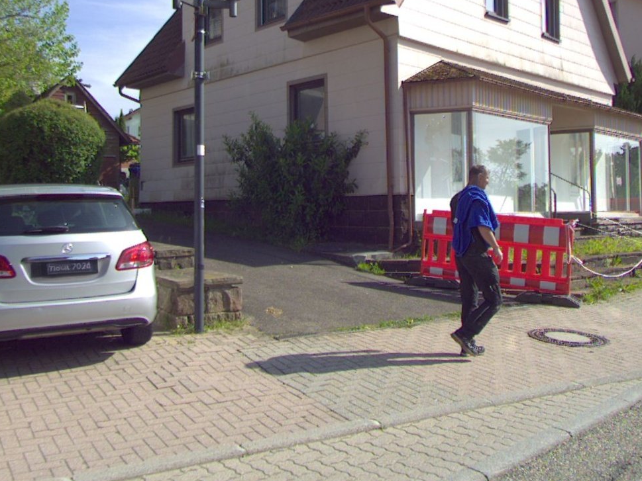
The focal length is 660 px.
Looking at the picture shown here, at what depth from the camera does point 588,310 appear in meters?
8.63

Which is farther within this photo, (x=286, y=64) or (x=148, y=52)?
(x=148, y=52)

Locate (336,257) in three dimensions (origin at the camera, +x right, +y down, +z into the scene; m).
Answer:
(0.24, 0.28, 11.41)

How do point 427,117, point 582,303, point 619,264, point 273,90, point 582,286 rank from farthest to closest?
point 273,90 > point 427,117 > point 619,264 > point 582,286 > point 582,303

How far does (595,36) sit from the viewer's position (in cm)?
1751

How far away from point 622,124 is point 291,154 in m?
8.69

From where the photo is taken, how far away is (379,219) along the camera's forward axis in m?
12.1

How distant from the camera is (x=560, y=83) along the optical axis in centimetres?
1615

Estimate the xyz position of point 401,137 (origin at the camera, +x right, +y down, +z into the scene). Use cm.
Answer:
(141, -177, 1174)

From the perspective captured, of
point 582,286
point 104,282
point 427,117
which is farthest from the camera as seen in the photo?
point 427,117

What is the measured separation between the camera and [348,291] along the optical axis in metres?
9.06

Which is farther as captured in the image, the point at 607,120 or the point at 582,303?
the point at 607,120

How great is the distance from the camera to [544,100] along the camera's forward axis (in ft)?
43.6

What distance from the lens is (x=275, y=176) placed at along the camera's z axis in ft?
39.9

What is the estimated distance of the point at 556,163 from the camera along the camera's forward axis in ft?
52.4

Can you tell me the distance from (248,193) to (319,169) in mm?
1880

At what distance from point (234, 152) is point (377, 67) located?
320 cm

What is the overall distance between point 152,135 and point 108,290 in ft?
41.9

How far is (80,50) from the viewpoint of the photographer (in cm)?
2708

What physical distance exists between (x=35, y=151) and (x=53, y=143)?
1.05 ft

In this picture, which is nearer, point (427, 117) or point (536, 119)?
point (427, 117)

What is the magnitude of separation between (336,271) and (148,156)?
9298mm

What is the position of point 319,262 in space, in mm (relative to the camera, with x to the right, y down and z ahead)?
(-51, 346, 11002)
